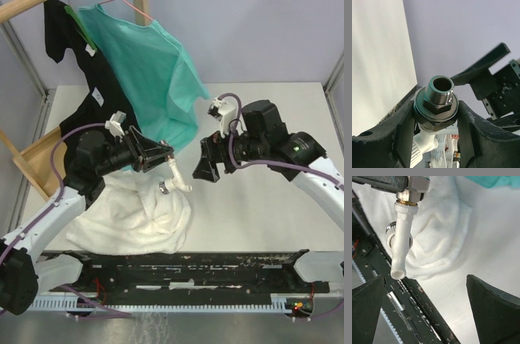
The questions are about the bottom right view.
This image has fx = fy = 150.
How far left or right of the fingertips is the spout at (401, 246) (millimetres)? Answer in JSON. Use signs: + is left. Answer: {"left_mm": 29}
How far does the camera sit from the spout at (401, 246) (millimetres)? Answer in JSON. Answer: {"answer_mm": 186}
